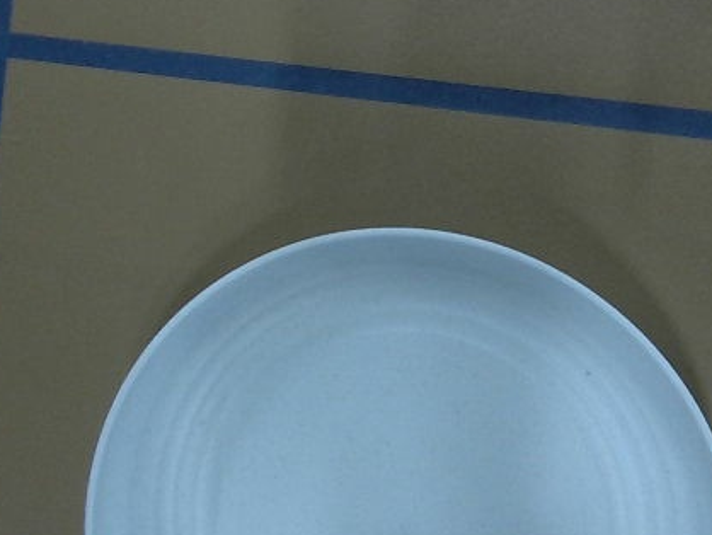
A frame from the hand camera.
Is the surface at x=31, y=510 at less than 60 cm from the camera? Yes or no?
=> yes
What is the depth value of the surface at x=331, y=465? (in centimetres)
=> 30.5 cm
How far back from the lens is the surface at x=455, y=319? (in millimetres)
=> 288 mm
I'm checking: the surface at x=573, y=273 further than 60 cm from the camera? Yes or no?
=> no
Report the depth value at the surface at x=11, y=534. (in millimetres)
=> 337 mm
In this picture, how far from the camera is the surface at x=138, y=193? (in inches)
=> 12.3 in
